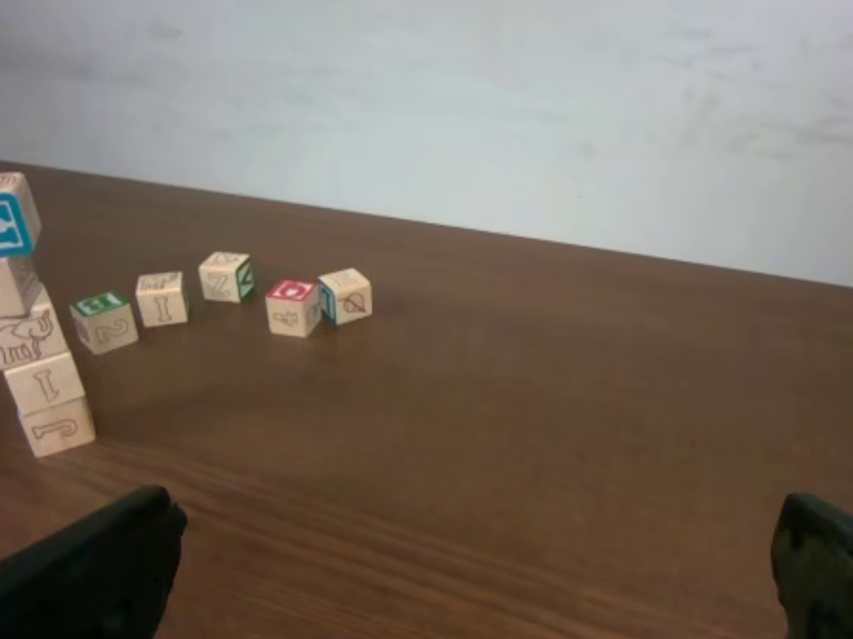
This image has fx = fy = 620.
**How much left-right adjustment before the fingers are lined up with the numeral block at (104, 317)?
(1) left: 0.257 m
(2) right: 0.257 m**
(1) left: 0.257 m

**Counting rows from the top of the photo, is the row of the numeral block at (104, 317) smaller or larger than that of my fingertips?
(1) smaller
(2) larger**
(1) smaller

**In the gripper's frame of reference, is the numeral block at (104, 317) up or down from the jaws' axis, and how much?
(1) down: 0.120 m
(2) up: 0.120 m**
(1) down: 0.120 m

